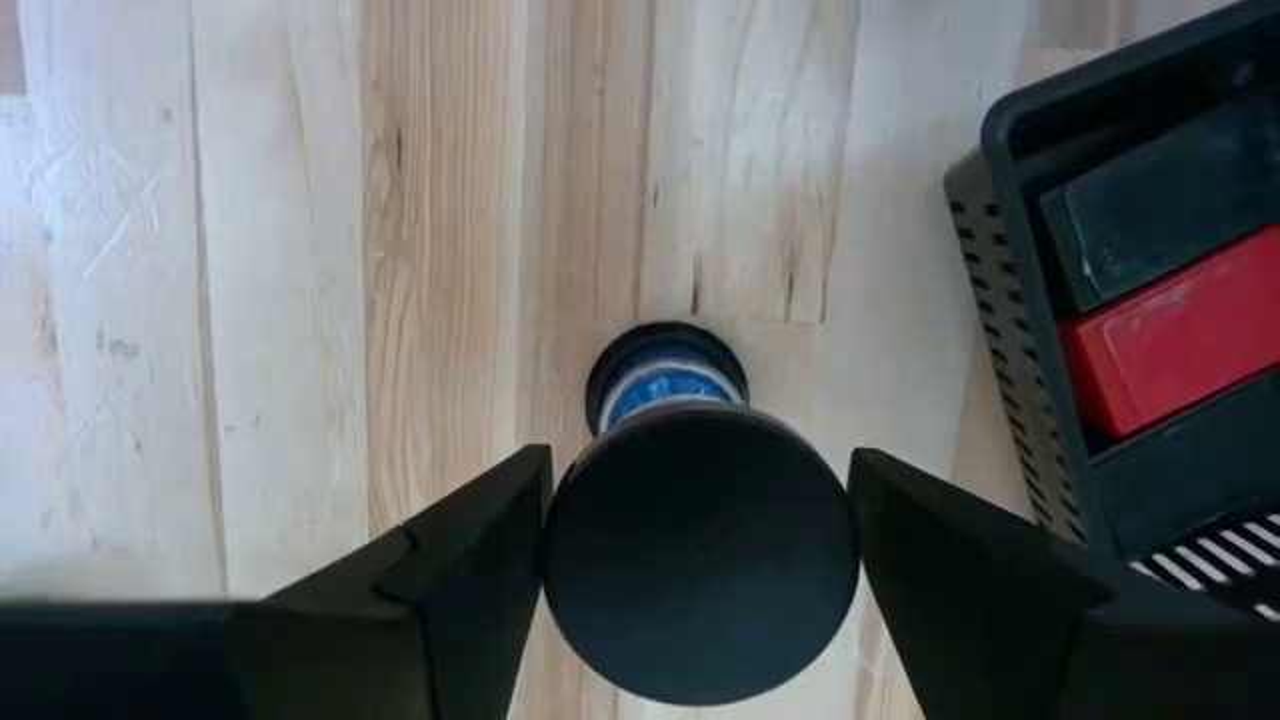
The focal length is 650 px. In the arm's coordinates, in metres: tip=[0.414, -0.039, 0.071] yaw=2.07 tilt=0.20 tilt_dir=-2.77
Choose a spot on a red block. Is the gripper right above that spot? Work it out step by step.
Red block: at (1185, 337)
Spot straight below the gripper: (704, 474)
Error right in the picture ≈ 0.134 m
Error up in the picture ≈ 0.017 m
Picture right, in the arm's axes = (cos(yaw), sin(yaw)) = (cos(2.07), sin(2.07)) = (-0.479, 0.878)
Picture up, in the arm's axes = (-sin(yaw), cos(yaw)) = (-0.878, -0.479)
Move = error right · picture right + error up · picture up = 0.134 · (-0.479, 0.878) + 0.017 · (-0.878, -0.479) = (-0.079, 0.110) m
Goal = tip + move = (0.414, -0.039) + (-0.079, 0.110) = (0.335, 0.071) m
Length of the move = √((-0.079)² + 0.110²) = 0.135 m
Lined up (within 0.02 m)? 0.135 ≥ 0.02, so no
